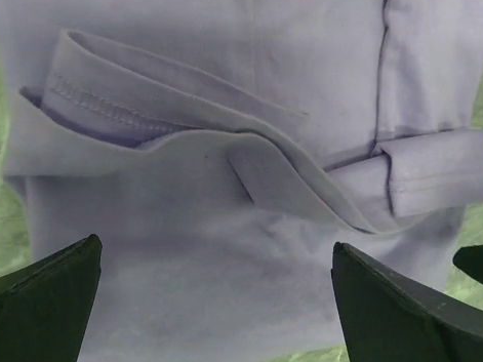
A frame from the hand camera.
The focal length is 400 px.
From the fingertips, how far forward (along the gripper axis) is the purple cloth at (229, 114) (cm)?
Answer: Roughly 4.5 cm.
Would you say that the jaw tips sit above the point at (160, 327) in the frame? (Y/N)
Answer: Y.
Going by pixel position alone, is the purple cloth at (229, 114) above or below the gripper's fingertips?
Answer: Above.
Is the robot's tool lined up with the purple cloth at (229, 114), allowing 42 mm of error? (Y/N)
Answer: Y.
